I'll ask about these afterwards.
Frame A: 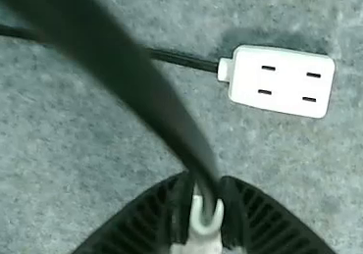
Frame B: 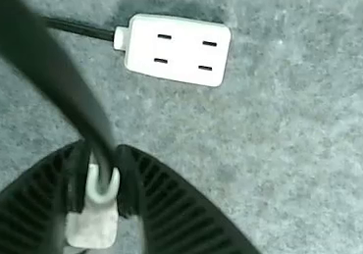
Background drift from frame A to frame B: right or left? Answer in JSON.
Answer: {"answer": "left"}
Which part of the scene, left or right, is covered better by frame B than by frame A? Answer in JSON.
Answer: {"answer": "right"}
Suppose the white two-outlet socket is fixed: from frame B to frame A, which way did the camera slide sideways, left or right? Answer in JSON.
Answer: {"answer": "left"}
